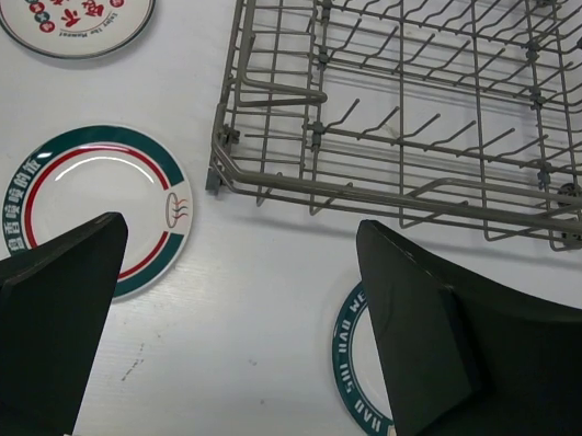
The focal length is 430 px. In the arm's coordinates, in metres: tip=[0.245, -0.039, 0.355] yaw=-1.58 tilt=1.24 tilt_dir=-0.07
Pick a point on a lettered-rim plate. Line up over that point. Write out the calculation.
Lettered-rim plate: pixel (350, 359)
Where the gripper would land: (199, 299)
Gap right in the picture ≈ 0.166 m
Gap up in the picture ≈ -0.060 m
Picture right, in the arm's axes = (cos(yaw), sin(yaw)) = (cos(-1.58), sin(-1.58)) = (-0.009, -1.000)
Picture up, in the arm's axes = (-sin(yaw), cos(yaw)) = (1.000, -0.009)
Move = gap right × picture right + gap up × picture up = 0.166 × (-0.009, -1.000) + (-0.060) × (1.000, -0.009) = (-0.061, -0.165) m
New position = tip + move = (0.245, -0.039) + (-0.061, -0.165) = (0.184, -0.204) m
Distance to move = √((-0.061)² + (-0.165)²) = 0.176 m
Already lined up (within 0.02 m)? 0.176 ≥ 0.02, so no
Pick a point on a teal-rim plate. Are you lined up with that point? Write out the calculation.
Teal-rim plate: pixel (98, 197)
Where the gripper would land: (199, 299)
Gap right in the picture ≈ -0.119 m
Gap up in the picture ≈ 0.108 m
Picture right, in the arm's axes = (cos(yaw), sin(yaw)) = (cos(-1.58), sin(-1.58)) = (-0.009, -1.000)
Picture up, in the arm's axes = (-sin(yaw), cos(yaw)) = (1.000, -0.009)
Move = gap right × picture right + gap up × picture up = -0.119 × (-0.009, -1.000) + 0.108 × (1.000, -0.009) = (0.109, 0.118) m
New position = tip + move = (0.245, -0.039) + (0.109, 0.118) = (0.354, 0.079) m
Distance to move = √(0.109² + 0.118²) = 0.161 m
Lined up (within 0.02 m)? 0.161 ≥ 0.02, so no
